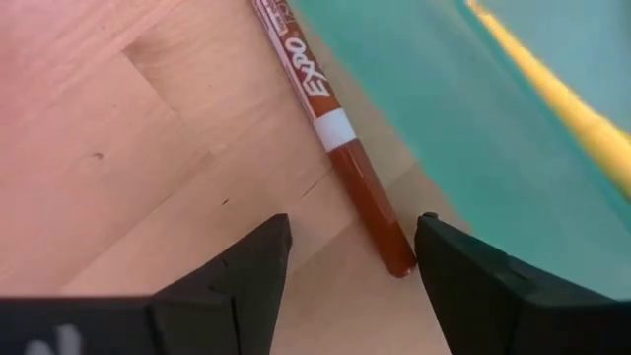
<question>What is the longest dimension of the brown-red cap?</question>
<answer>I'd guess 0.047 m.</answer>
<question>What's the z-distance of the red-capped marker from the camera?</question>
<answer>It's roughly 0.101 m from the lens.</answer>
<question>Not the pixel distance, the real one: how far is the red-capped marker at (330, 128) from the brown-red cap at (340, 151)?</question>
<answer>Around 0.008 m, point to point.</answer>
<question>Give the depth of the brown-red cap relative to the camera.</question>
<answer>Its depth is about 0.101 m.</answer>
